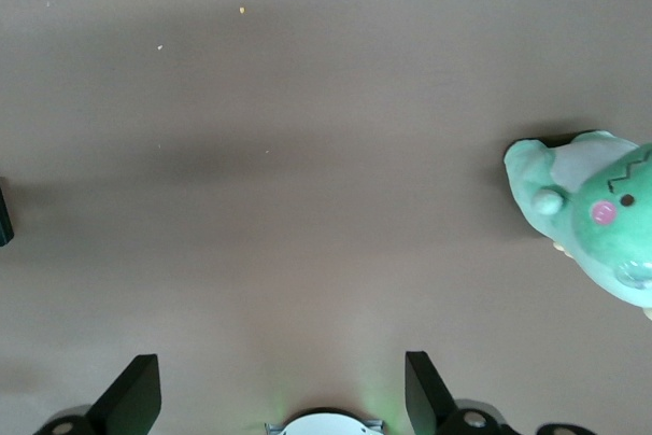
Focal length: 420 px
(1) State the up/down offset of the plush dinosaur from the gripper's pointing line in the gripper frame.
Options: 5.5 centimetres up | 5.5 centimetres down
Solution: 5.5 centimetres up
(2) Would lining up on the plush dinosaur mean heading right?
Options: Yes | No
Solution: Yes
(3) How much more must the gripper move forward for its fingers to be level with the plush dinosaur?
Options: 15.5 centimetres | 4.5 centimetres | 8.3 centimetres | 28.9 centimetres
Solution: 15.5 centimetres
